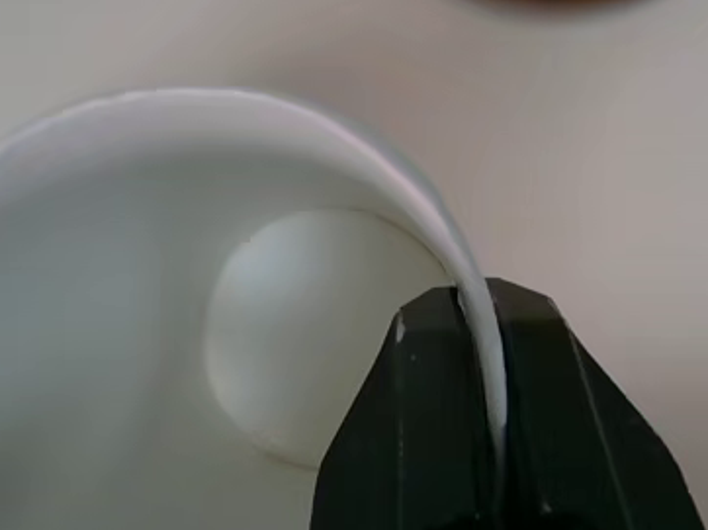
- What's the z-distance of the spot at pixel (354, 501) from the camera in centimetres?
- 6.4 cm
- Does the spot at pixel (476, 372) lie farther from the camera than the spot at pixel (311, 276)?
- Nope
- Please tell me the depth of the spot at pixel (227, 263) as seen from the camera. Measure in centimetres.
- 14.5 cm
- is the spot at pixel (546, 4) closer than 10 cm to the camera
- Nope
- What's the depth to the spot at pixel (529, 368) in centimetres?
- 7.1 cm
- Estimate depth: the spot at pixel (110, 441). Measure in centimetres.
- 12.8 cm
